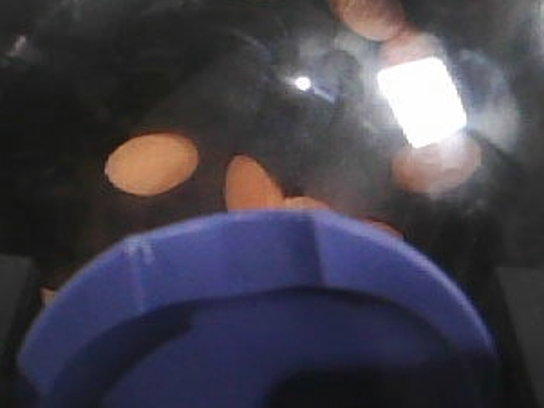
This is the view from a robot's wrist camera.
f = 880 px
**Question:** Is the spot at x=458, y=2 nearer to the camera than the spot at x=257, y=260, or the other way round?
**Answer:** spot at x=257, y=260

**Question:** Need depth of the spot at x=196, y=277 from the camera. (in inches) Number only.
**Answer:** 3.5

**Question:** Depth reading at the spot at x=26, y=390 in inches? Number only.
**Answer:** 3.6

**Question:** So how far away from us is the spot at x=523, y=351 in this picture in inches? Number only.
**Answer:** 3.8

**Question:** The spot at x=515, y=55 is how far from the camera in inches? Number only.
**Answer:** 7.2

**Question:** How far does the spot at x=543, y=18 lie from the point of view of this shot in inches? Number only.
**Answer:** 7.0

